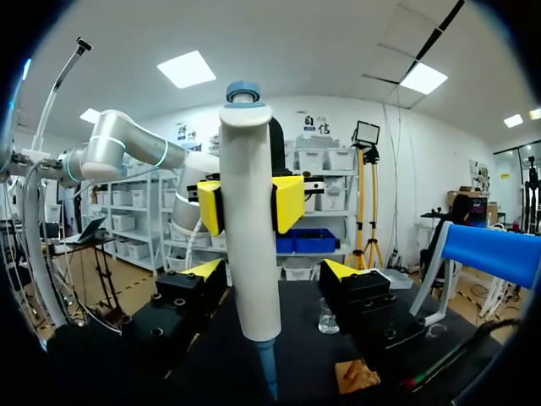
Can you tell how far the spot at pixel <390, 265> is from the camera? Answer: approx. 6.8 ft
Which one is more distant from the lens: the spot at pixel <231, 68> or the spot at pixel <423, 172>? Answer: the spot at pixel <423, 172>
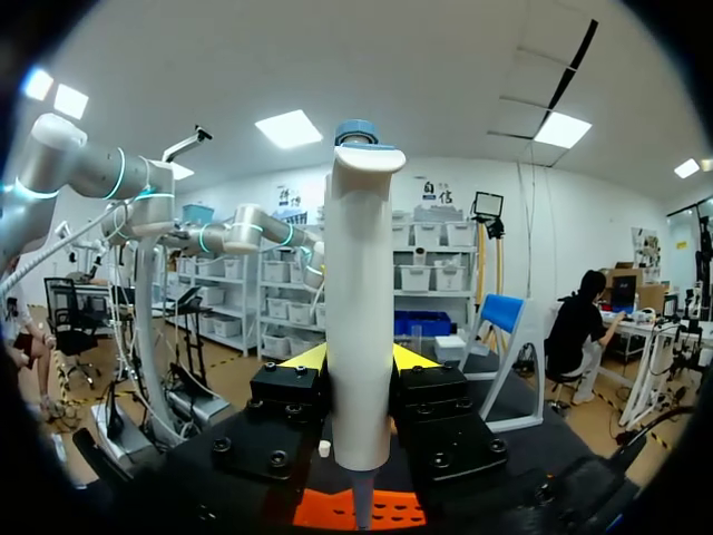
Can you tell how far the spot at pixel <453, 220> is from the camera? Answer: approx. 8.5 ft
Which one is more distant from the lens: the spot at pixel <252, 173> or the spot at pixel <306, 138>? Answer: the spot at pixel <252, 173>
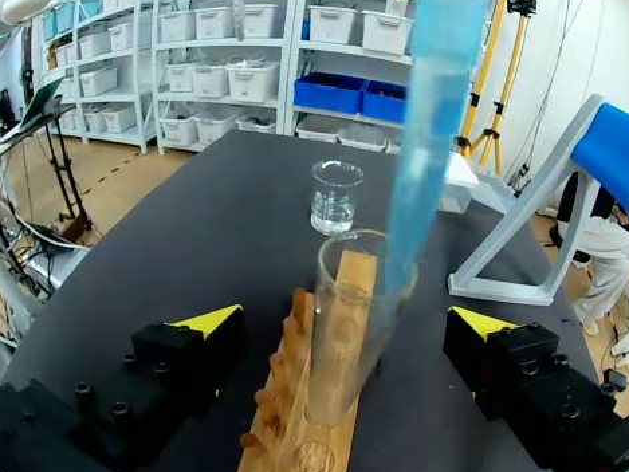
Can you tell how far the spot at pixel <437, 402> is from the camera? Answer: approx. 0.7 ft
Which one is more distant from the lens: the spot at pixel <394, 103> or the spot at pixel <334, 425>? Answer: the spot at pixel <394, 103>
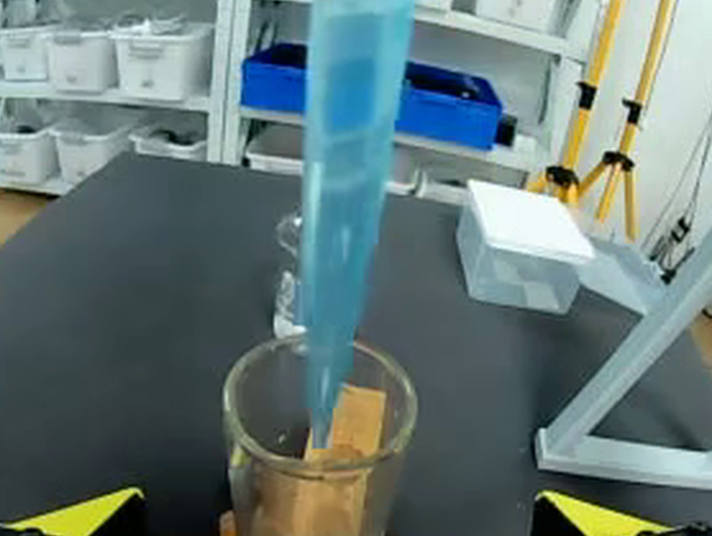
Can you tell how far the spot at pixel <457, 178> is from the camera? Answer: approx. 7.1 ft
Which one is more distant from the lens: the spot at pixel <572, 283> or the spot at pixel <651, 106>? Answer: the spot at pixel <651, 106>
